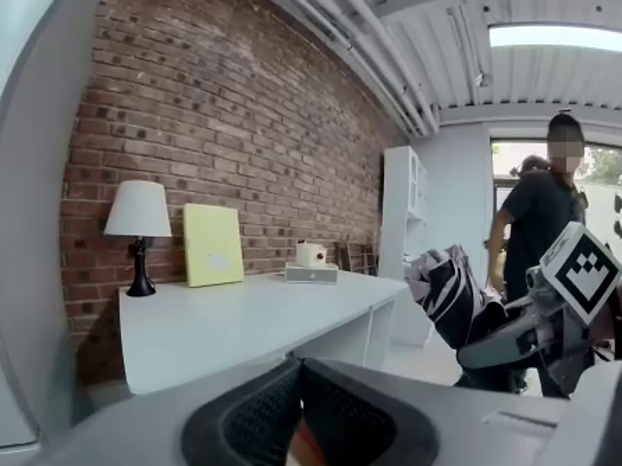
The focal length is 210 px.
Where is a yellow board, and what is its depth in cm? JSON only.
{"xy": [213, 244], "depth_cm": 81.0}
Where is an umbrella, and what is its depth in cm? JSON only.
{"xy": [447, 295], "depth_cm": 20.2}
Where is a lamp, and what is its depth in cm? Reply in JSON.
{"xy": [139, 231], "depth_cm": 51.4}
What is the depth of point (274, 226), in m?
1.136
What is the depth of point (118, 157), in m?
0.573
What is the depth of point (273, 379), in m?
0.084
